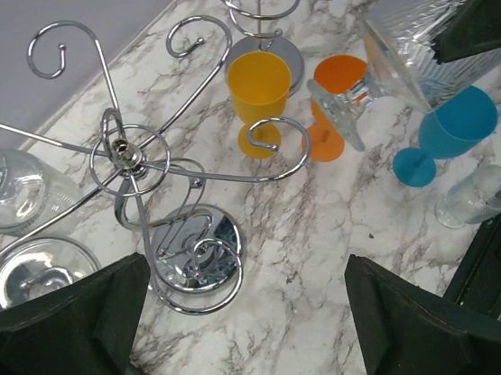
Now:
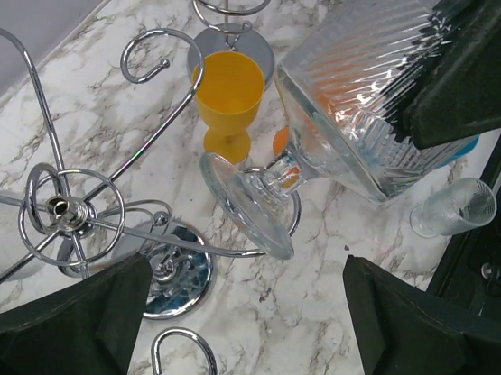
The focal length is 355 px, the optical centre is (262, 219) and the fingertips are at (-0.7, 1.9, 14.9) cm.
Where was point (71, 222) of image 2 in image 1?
[129, 161]
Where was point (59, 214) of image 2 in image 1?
[121, 151]
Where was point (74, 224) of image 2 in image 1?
[131, 164]
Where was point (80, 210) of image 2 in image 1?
[136, 154]
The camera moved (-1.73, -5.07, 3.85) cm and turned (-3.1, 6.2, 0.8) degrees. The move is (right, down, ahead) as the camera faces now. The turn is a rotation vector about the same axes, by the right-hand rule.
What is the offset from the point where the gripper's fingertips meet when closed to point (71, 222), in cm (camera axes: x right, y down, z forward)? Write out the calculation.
Same point in image 1: (129, 161)
Lens distortion: small
With the camera's turn undone = (129, 161) rotated by (3.1, -6.2, -0.8) degrees = (80, 140)
Disparity in y = 140 - 222 = -82 px
Pixels from centre = 140 - 219 = -79 px
Depth = (focal length * move down - pixels from centre * move ahead) / disparity = (355 * (-5.07) - (-79) * 3.85) / (-82) = (-1799.85 - (-304.15)) / (-82) = -1495.7 / (-82) = 18.2 cm
Right of the camera = (x - centre x) * depth / focal length = (71 - 262) * 18.2 / 355 = -9.8 cm
Down from the camera = (y - centre y) * depth / focal length = (222 - 219) * 18.2 / 355 = 0.2 cm
Offset = (right, down, depth) - fingertips = (-9.8, 0.2, 18.2) - (-0.7, 1.9, 14.9) = (-9.1, -1.7, 3.3) cm
Between the fingers? no
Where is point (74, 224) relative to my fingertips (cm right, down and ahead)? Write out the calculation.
Same point in image 1: (131, 164)
Lens distortion: small
With the camera's turn undone = (131, 164) rotated by (3.1, -6.2, -0.8) degrees = (83, 143)
Disparity in y = 143 - 224 = -81 px
Pixels from centre = 143 - 219 = -76 px
Depth = (focal length * move down - pixels from centre * move ahead) / disparity = (355 * (-5.07) - (-76) * 3.85) / (-81) = (-1799.85 - (-292.6)) / (-81) = -1507.25 / (-81) = 18.6 cm
Right of the camera = (x - centre x) * depth / focal length = (74 - 262) * 18.6 / 355 = -9.9 cm
Down from the camera = (y - centre y) * depth / focal length = (224 - 219) * 18.6 / 355 = 0.3 cm
Offset = (right, down, depth) - fingertips = (-9.9, 0.3, 18.6) - (-0.7, 1.9, 14.9) = (-9.2, -1.6, 3.7) cm
Between the fingers? no
